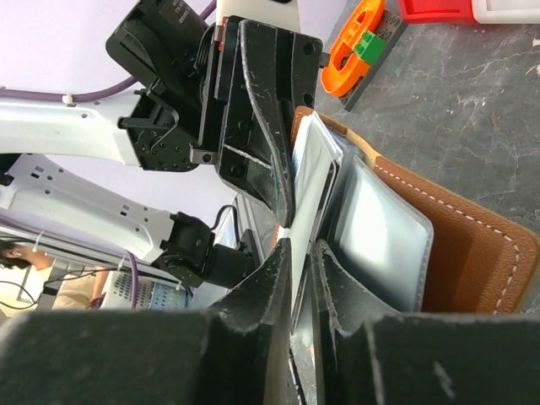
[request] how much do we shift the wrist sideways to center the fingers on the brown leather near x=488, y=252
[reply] 5 cm to the right
